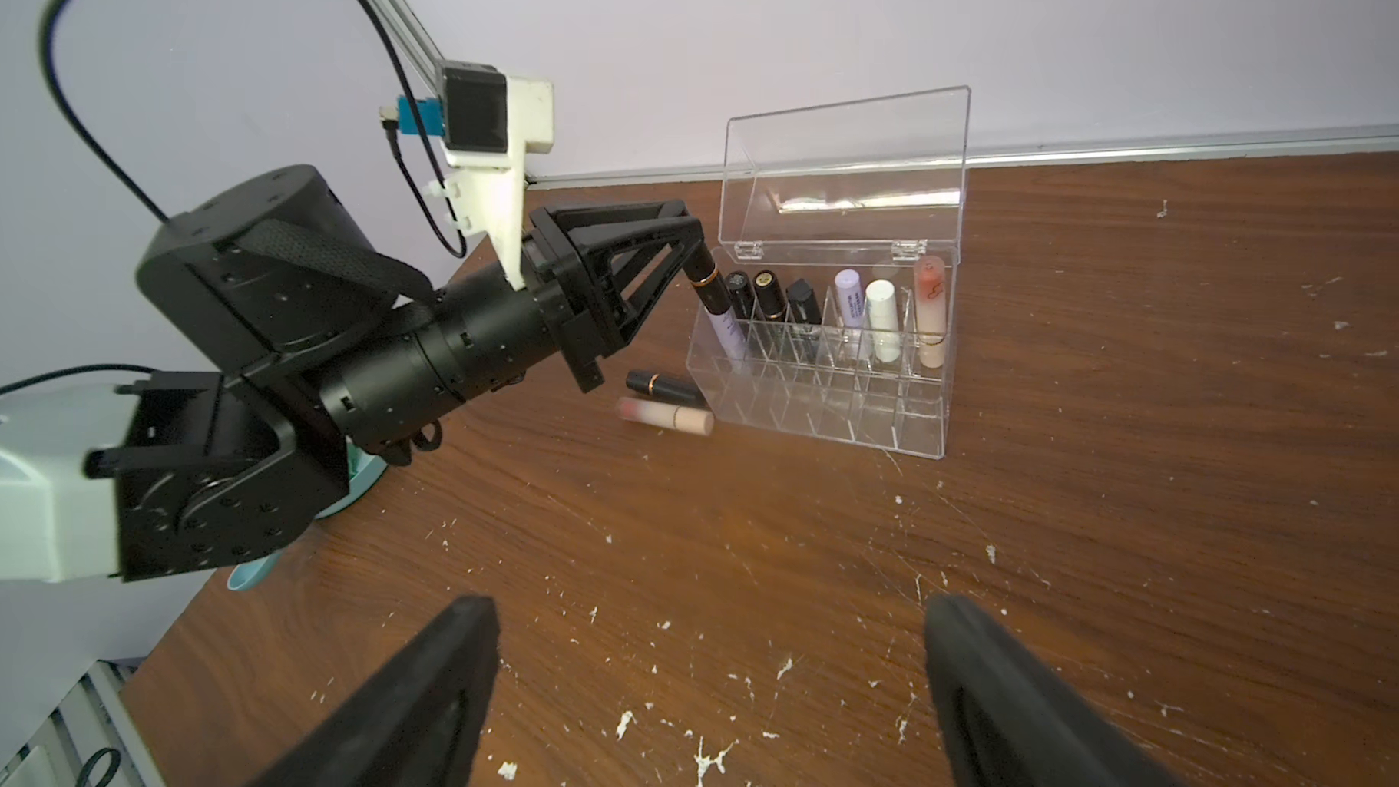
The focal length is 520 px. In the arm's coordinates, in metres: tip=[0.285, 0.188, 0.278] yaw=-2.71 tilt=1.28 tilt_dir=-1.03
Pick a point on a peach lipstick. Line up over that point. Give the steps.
Peach lipstick: at (663, 416)
Spot straight below the gripper: below the picture
Gap right in the picture ≈ -0.111 m
Gap up in the picture ≈ 0.239 m
Picture right, in the arm's axes = (cos(yaw), sin(yaw)) = (cos(-2.71), sin(-2.71)) = (-0.908, -0.418)
Picture up, in the arm's axes = (-sin(yaw), cos(yaw)) = (0.418, -0.908)
Move = gap right × picture right + gap up × picture up = -0.111 × (-0.908, -0.418) + 0.239 × (0.418, -0.908) = (0.201, -0.171) m
Goal = tip + move = (0.285, 0.188) + (0.201, -0.171) = (0.486, 0.017) m
Length of the move = √(0.201² + (-0.171)²) = 0.264 m
Already lined up (within 0.02 m)? 0.264 ≥ 0.02, so no
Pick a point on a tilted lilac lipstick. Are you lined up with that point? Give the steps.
Tilted lilac lipstick: at (726, 329)
Spot straight below the gripper: below the picture
Gap right in the picture ≈ -0.036 m
Gap up in the picture ≈ 0.260 m
Picture right, in the arm's axes = (cos(yaw), sin(yaw)) = (cos(-2.71), sin(-2.71)) = (-0.908, -0.418)
Picture up, in the arm's axes = (-sin(yaw), cos(yaw)) = (0.418, -0.908)
Move = gap right × picture right + gap up × picture up = -0.036 × (-0.908, -0.418) + 0.260 × (0.418, -0.908) = (0.141, -0.221) m
Goal = tip + move = (0.285, 0.188) + (0.141, -0.221) = (0.426, -0.033) m
Length of the move = √(0.141² + (-0.221)²) = 0.262 m
Lined up (within 0.02 m)? 0.262 ≥ 0.02, so no
